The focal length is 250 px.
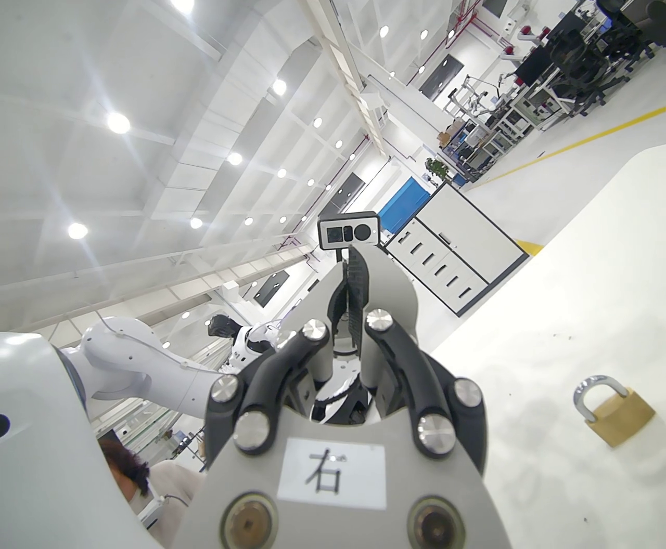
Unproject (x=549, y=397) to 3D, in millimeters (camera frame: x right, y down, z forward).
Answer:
(225, 149, 256)

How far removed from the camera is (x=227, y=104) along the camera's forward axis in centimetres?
351.4

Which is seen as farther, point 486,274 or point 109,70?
point 109,70

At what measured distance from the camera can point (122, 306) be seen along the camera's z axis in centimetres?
419.5

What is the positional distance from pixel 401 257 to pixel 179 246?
4501 millimetres

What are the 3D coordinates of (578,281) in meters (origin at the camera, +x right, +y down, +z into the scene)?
(0.336, 0.030, 0.338)

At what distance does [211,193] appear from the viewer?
4548 millimetres

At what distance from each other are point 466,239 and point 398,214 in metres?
0.580

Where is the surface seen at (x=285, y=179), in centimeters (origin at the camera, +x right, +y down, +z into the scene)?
(-126.4, -190.2, 578.3)

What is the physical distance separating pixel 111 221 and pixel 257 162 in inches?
103.92

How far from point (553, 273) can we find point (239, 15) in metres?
4.464

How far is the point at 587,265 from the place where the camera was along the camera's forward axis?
34.2 centimetres

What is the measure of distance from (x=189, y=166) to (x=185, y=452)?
17.421 feet

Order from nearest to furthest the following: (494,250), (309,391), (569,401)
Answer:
(309,391), (569,401), (494,250)

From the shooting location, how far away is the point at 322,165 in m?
6.521

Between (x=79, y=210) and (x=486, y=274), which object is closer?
(x=486, y=274)

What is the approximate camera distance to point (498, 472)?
0.799 ft

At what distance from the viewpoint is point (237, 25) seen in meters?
3.064

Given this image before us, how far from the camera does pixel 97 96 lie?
246.5 cm

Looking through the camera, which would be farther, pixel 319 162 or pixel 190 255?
pixel 319 162

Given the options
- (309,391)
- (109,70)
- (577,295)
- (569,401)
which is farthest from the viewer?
(109,70)

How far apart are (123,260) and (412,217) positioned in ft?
15.504

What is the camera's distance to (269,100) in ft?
13.505
